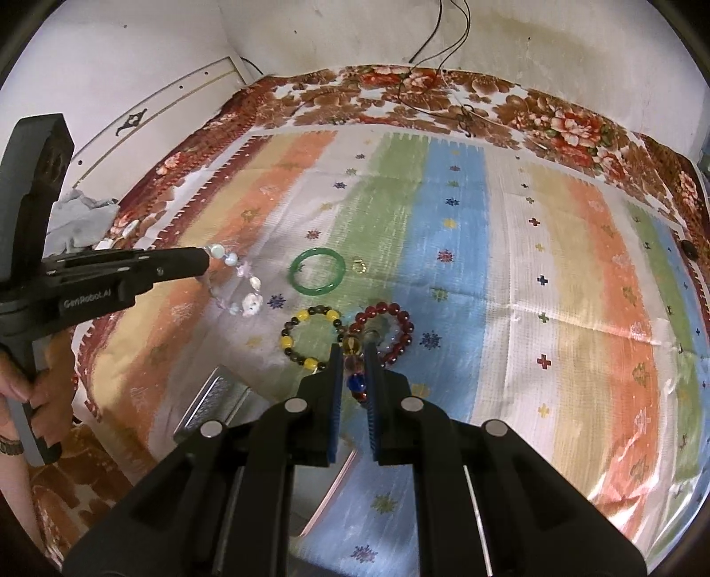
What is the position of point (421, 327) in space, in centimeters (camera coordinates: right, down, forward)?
(7.4, 4.5, 29.3)

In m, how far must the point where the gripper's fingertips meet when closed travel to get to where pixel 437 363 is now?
0.168

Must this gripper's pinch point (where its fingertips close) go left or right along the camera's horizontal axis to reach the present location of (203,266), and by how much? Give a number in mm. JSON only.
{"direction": "left", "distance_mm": 102}

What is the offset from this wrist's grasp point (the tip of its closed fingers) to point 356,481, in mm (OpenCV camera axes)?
(0, 142, 76)

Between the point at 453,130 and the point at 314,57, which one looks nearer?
the point at 453,130

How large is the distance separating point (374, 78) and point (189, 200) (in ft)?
2.418

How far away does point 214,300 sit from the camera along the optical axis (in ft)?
1.103

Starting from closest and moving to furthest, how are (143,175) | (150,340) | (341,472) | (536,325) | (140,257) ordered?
1. (140,257)
2. (341,472)
3. (536,325)
4. (150,340)
5. (143,175)

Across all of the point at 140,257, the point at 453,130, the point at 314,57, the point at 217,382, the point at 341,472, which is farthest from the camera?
the point at 314,57

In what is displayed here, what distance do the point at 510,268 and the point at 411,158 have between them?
0.983 feet

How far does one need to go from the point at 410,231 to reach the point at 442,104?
562 mm

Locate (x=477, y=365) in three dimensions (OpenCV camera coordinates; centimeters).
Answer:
(12.9, 8.3, 25.8)

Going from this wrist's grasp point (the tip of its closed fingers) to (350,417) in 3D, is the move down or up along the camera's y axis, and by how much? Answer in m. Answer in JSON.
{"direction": "down", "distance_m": 0.092}

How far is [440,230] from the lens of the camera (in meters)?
0.368

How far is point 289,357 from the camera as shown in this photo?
11.43 inches

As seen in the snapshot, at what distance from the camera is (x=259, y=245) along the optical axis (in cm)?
39.1

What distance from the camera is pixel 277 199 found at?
17.78 inches

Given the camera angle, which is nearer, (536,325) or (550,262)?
(536,325)

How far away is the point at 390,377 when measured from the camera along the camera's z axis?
0.318 feet

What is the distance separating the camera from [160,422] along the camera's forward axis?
0.238 meters

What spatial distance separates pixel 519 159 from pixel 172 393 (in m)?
0.747

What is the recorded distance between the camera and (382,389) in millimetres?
88

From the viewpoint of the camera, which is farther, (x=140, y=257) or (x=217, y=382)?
(x=217, y=382)

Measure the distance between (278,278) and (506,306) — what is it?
0.959 ft

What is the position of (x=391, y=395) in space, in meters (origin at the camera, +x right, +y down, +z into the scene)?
(0.012, 0.036, 0.086)

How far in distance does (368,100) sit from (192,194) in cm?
56.5

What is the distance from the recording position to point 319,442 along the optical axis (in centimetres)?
6.9
